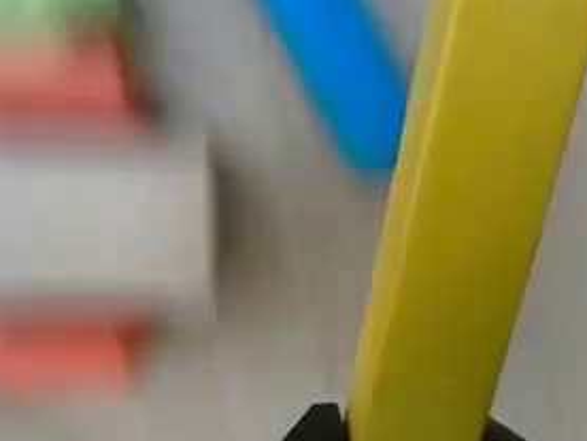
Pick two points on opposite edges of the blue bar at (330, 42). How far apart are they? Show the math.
Actual span: about 2.0 cm
Edge pixels: (291, 63), (382, 16)
Apparent span = sqrt((382 - 291)^2 + (63 - 16)^2) = 102 px
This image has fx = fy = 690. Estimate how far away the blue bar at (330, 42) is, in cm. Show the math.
Distance from the camera = focal length * actual span / apparent span = 690 * 2.0 / 102 = 13.5 cm
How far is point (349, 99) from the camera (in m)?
0.132
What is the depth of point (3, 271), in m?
0.126
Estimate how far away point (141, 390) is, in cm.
16.3
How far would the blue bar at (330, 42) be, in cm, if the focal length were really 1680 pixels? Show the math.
Distance from the camera = focal length * actual span / apparent span = 1680 * 2.0 / 102 = 32.9 cm
